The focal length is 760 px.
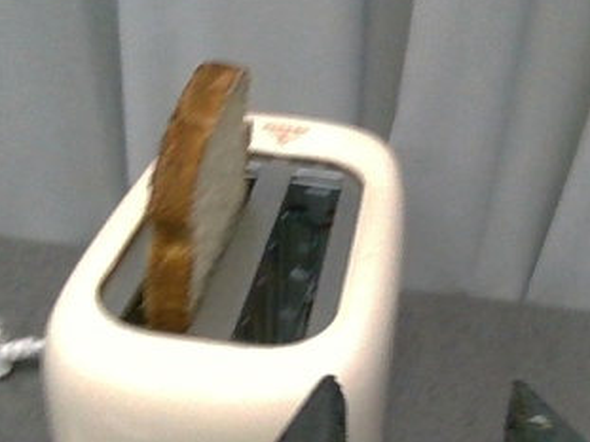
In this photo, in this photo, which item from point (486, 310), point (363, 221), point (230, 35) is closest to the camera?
point (363, 221)

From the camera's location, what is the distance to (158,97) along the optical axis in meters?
0.540

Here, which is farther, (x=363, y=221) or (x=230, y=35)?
(x=230, y=35)

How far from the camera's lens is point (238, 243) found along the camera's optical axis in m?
0.335

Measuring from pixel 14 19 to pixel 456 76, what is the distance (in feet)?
0.988

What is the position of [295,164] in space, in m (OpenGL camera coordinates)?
(0.000, 0.029, -0.390)

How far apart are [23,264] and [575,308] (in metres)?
0.420

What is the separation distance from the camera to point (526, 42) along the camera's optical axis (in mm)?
477

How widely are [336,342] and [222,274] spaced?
0.065 meters

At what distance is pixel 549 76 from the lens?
0.487 metres

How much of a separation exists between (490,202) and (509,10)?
0.450 feet

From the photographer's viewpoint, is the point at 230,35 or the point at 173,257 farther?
the point at 230,35

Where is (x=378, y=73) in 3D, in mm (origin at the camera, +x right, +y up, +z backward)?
(57, 100, -519)

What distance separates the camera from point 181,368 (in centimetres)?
26.0

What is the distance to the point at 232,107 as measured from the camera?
1.009 feet

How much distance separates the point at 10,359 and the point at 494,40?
0.363 metres

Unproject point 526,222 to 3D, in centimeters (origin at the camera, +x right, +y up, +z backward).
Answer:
(16.8, -0.1, -54.0)

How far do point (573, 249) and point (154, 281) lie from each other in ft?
1.184

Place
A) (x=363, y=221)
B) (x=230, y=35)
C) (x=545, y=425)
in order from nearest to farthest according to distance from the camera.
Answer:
(x=545, y=425)
(x=363, y=221)
(x=230, y=35)

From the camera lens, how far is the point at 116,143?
577 mm

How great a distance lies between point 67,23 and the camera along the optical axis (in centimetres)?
53.3

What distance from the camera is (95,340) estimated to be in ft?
0.884

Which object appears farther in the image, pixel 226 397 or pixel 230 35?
pixel 230 35
